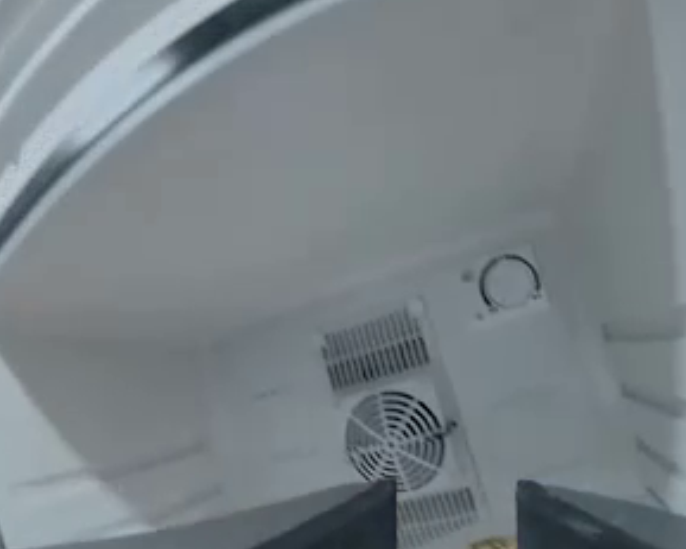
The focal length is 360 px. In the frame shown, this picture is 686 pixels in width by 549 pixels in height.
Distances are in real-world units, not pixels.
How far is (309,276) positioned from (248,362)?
115 mm

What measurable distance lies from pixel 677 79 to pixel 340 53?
0.097 meters

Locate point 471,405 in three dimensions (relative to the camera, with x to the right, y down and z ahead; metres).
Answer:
(0.092, 0.098, 0.243)

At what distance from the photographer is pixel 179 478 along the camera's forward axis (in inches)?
10.96

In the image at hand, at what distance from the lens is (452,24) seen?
3.68 inches

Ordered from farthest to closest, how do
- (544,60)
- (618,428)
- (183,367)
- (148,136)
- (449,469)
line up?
1. (183,367)
2. (449,469)
3. (618,428)
4. (148,136)
5. (544,60)

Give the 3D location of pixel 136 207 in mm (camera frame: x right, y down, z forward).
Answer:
(-90, -29, 155)

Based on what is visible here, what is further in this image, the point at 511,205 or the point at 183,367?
the point at 183,367

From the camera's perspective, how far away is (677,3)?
0.055 m

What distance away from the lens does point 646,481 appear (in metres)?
0.152

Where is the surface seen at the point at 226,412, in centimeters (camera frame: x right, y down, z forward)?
(-11.6, 12.8, 34.1)

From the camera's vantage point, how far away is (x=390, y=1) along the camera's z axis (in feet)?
0.292

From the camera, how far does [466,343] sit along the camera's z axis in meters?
0.253

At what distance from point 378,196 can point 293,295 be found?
0.495ft

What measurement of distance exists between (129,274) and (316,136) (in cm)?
13.9

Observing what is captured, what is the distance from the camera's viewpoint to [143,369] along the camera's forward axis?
0.297 metres

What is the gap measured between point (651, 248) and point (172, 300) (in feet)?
0.906

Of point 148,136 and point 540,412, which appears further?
point 540,412

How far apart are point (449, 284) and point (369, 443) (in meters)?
0.144

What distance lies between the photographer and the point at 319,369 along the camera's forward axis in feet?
0.999

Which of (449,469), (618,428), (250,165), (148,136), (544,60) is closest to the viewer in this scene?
(544,60)

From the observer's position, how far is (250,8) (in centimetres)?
10.2
